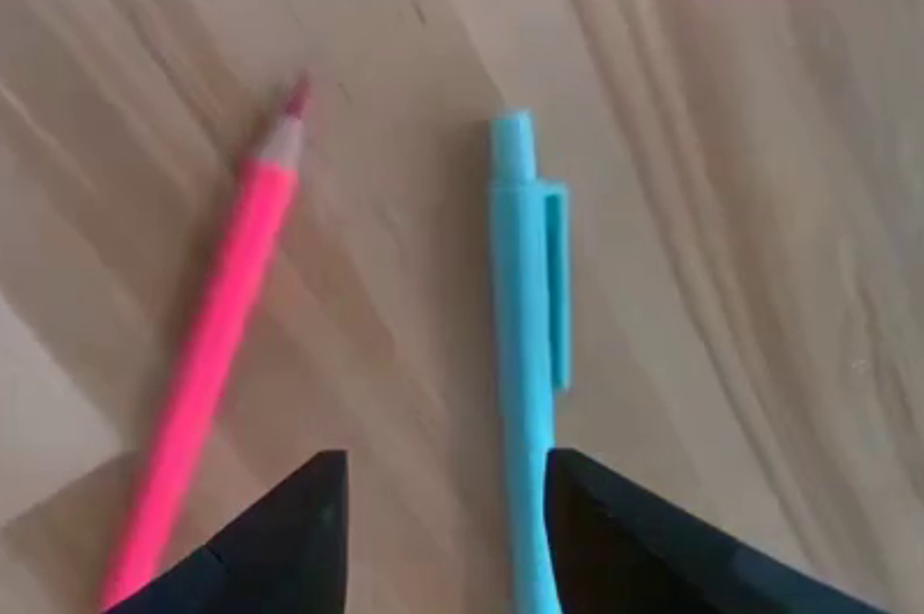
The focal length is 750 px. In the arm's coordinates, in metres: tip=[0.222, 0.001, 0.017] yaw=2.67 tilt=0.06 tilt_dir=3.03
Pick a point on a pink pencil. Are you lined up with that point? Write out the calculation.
Pink pencil: pixel (202, 352)
Where the gripper would land: (432, 394)
Gap right in the picture ~ -0.041 m
Gap up in the picture ~ 0.010 m
Picture right, in the arm's axes = (cos(yaw), sin(yaw)) = (cos(2.67), sin(2.67)) = (-0.891, 0.454)
Picture up, in the arm's axes = (-sin(yaw), cos(yaw)) = (-0.454, -0.891)
Move = gap right * picture right + gap up * picture up = -0.041 * (-0.891, 0.454) + 0.010 * (-0.454, -0.891) = (0.032, -0.028) m
Goal = tip + move = (0.222, 0.001) + (0.032, -0.028) = (0.254, -0.027) m
Length of the move = sqrt(0.032**2 + (-0.028)**2) = 0.043 m
Lined up (within 0.02 m)? 0.043 >= 0.02, so no
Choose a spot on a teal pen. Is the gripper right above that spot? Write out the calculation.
Teal pen: pixel (530, 398)
Where the gripper would land: (432, 394)
Gap right in the picture ~ 0.018 m
Gap up in the picture ~ 0.000 m
Picture right, in the arm's axes = (cos(yaw), sin(yaw)) = (cos(2.67), sin(2.67)) = (-0.891, 0.454)
Picture up, in the arm's axes = (-sin(yaw), cos(yaw)) = (-0.454, -0.891)
Move = gap right * picture right + gap up * picture up = 0.018 * (-0.891, 0.454) + 0.000 * (-0.454, -0.891) = (-0.016, 0.008) m
Goal = tip + move = (0.222, 0.001) + (-0.016, 0.008) = (0.206, 0.009) m
Length of the move = sqrt((-0.016)**2 + 0.008**2) = 0.018 m
Lined up (within 0.02 m)? 0.018 < 0.02, so yes
